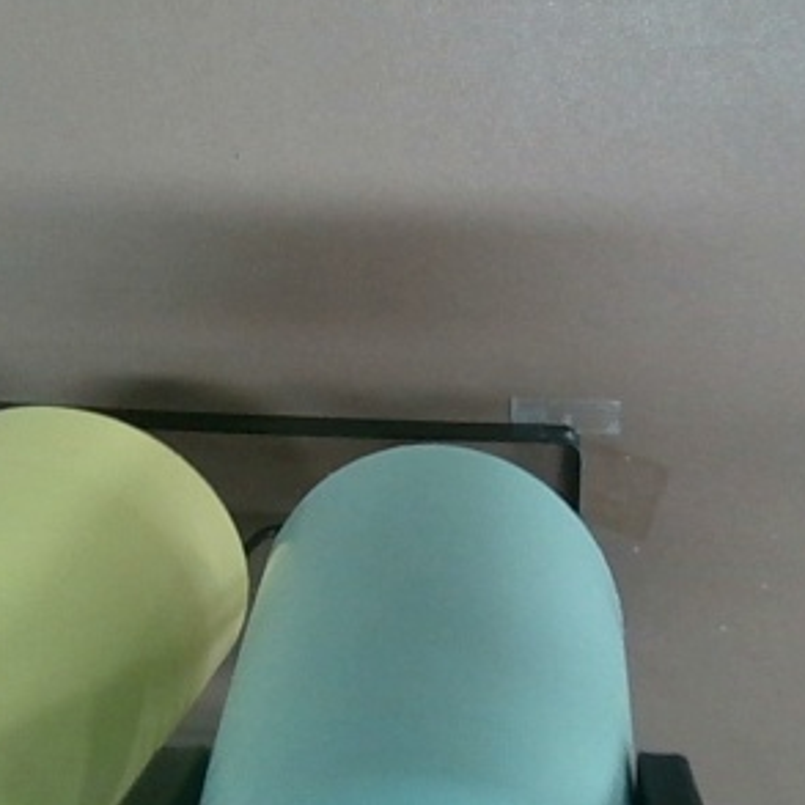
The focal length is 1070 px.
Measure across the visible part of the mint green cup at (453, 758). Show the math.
Physical span ≈ 5.5 cm
Opposite edges: (210, 758), (633, 758)
Span in pixels = 633 - 210 = 423 px
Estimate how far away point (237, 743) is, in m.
0.133
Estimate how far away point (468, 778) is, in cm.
11.8
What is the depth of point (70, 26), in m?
0.269
